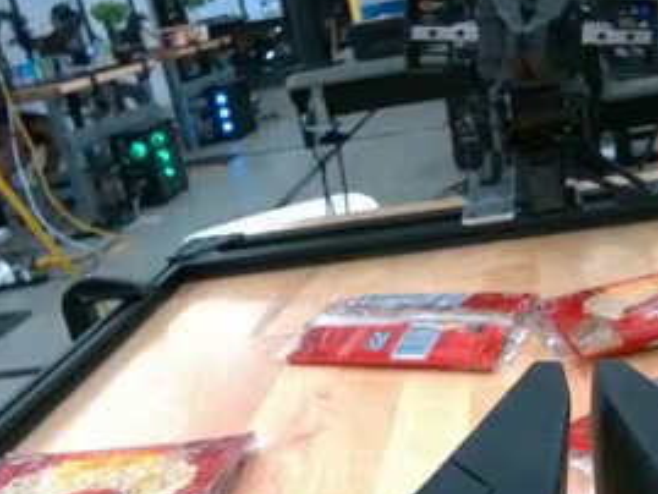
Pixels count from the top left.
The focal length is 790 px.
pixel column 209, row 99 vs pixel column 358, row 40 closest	pixel column 358, row 40
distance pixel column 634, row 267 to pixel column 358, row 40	66.6 centimeters
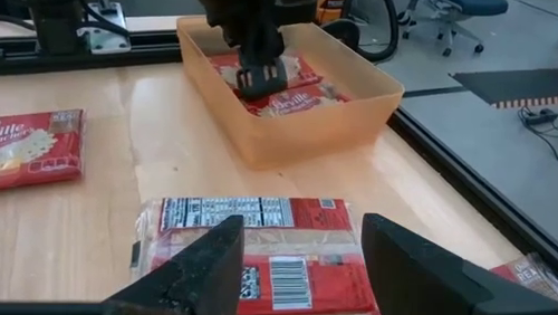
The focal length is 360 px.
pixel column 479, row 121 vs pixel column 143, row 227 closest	pixel column 143, row 227
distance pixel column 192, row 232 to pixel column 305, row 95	23.4 centimeters
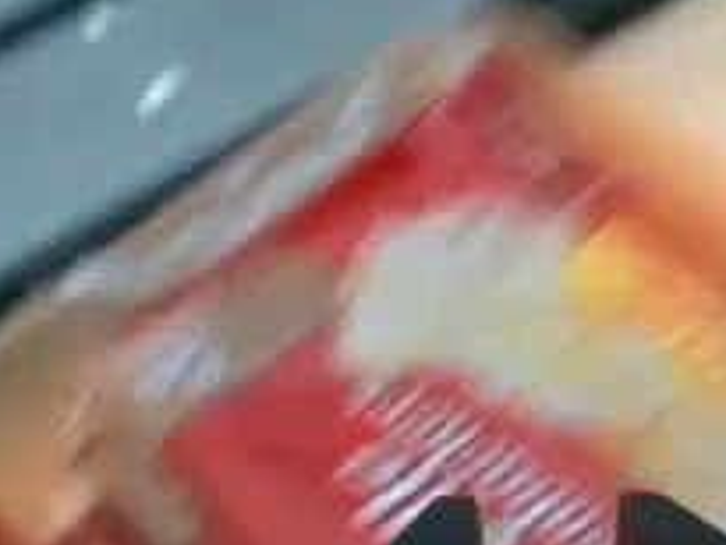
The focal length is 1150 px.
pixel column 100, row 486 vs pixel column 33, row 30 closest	pixel column 100, row 486
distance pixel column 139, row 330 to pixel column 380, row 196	5.1 centimeters
